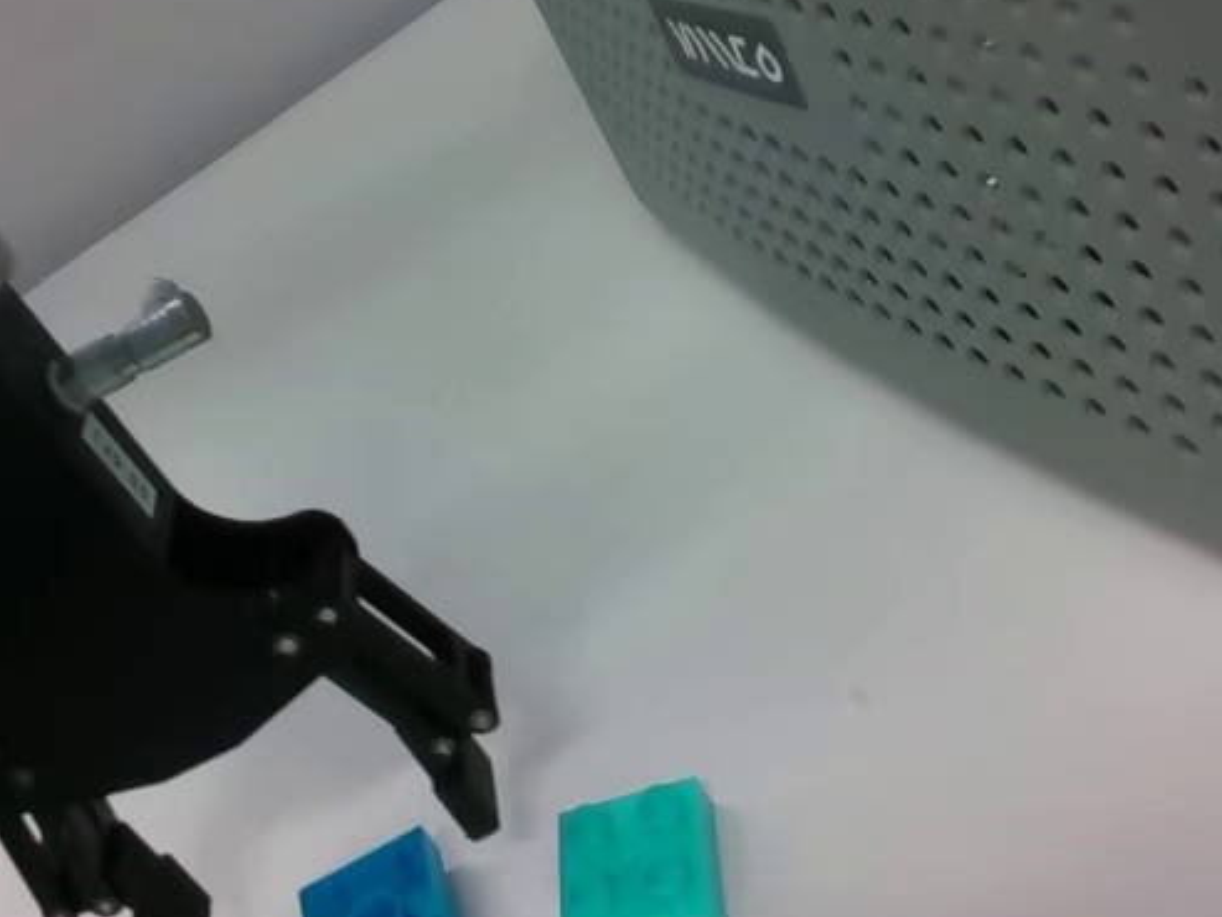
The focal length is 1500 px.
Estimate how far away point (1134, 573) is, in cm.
30.6
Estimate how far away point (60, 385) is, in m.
0.254
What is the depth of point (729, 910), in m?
0.293
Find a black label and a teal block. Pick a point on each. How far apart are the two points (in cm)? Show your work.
Black label: pixel (732, 50), depth ≈ 32.7 cm
Teal block: pixel (638, 856), depth ≈ 30.0 cm
Gap in the image plane ≈ 16.8 cm
Depth gap = 32.7 − 30.0 = 2.7 cm
Straight-line distance = √(gap in the image plane² + depth gap²) = √(16.8² + 2.7²) = 17.0 cm
